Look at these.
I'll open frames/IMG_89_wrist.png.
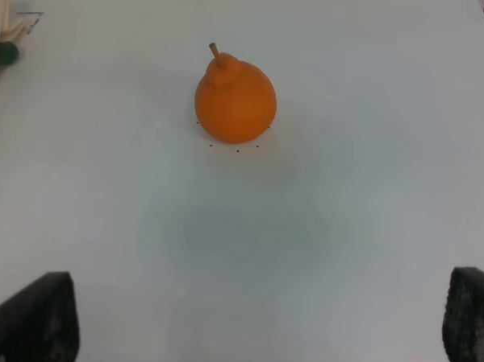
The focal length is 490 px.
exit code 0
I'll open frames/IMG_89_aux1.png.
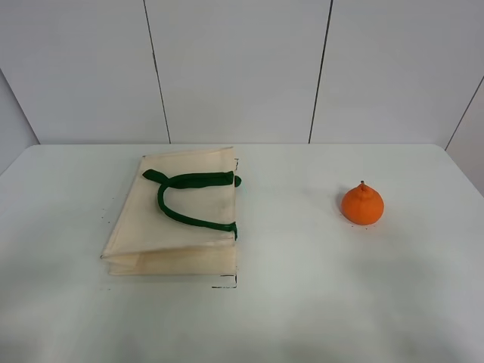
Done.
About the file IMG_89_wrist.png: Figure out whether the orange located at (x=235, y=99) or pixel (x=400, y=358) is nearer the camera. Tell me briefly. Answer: Pixel (x=400, y=358) is closest.
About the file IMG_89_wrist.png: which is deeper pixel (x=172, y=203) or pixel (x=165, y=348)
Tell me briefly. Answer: Pixel (x=172, y=203) is the more distant one.
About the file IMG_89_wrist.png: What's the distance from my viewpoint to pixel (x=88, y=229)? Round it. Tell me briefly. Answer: Somewhere near 0.39 m.
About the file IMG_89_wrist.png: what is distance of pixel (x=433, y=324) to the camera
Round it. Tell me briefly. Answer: Around 0.33 m.
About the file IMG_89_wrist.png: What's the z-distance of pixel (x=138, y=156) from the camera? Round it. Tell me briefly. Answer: It's roughly 0.44 m from the lens.
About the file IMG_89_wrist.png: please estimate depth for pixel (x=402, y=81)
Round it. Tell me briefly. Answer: It's about 0.49 m away.
